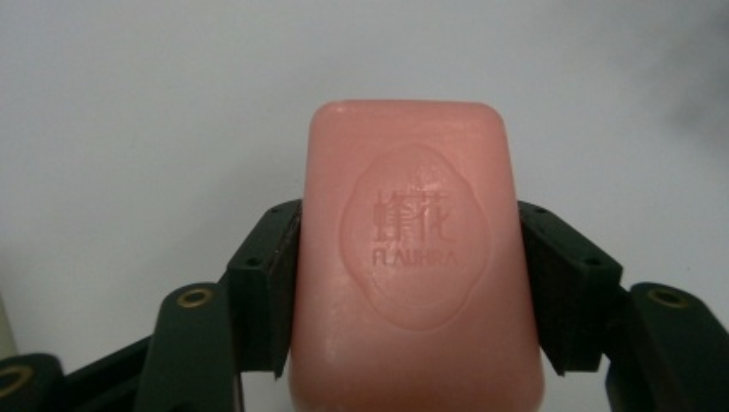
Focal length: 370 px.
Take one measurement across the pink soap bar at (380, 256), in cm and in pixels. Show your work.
Physical size: about 4.9 cm
Endpoints: (300, 256), (523, 256)
Size in pixels = 523 - 300 = 223 px
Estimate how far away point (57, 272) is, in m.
0.15
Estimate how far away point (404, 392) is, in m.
0.07
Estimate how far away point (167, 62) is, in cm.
19.6
